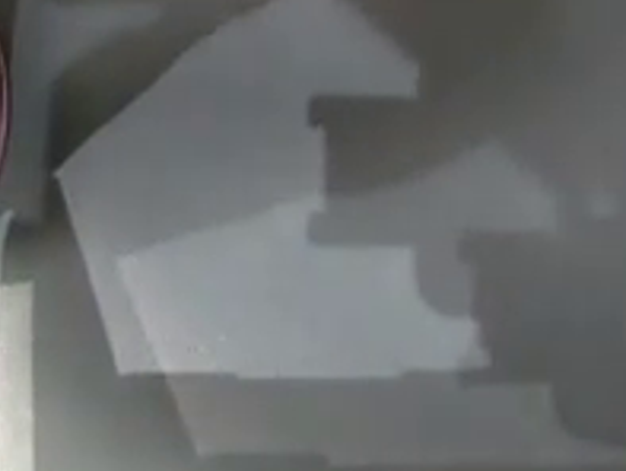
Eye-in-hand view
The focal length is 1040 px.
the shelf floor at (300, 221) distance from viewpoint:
17.4 centimetres
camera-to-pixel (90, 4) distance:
17.7 centimetres
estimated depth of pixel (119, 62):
17.6 centimetres
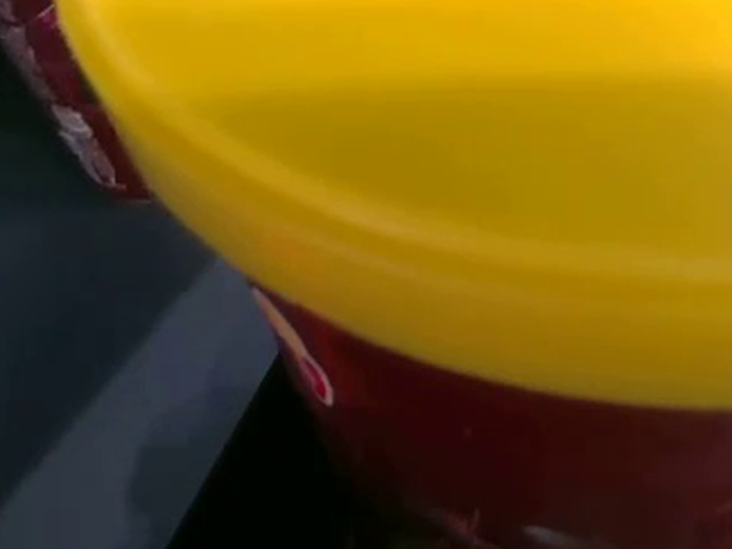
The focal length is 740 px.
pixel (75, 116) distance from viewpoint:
33.5 centimetres
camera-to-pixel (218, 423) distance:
30.4 centimetres
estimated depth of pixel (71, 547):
27.7 centimetres
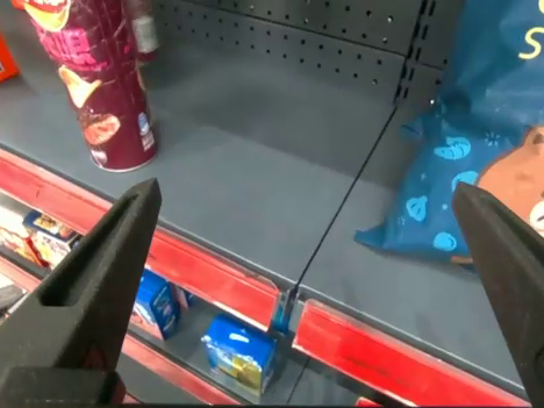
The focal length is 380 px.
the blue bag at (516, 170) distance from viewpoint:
22.5 centimetres
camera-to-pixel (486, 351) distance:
25.4 centimetres
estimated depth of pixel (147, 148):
36.4 centimetres
